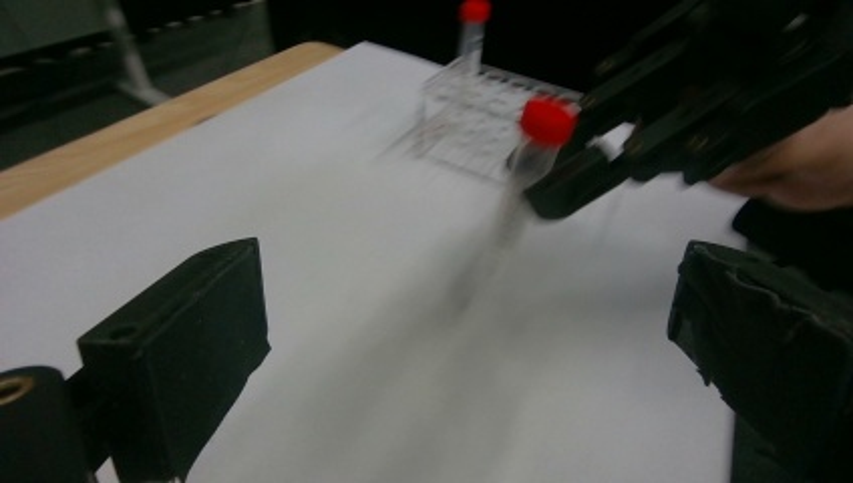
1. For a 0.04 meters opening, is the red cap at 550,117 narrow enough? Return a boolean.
true
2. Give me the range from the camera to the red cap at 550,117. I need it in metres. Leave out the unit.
0.170
